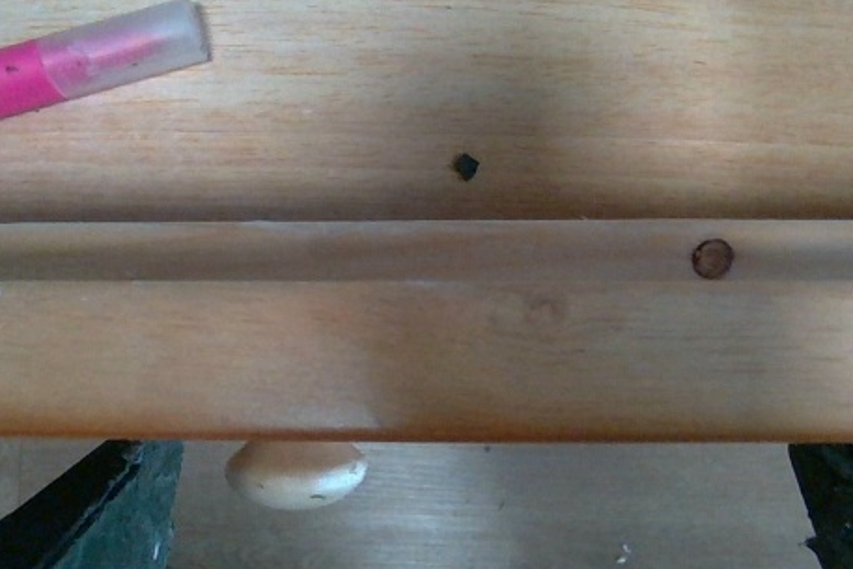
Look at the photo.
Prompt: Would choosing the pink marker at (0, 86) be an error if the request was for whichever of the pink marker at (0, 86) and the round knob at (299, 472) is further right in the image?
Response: yes

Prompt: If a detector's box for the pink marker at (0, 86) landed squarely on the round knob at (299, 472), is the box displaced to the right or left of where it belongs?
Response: right

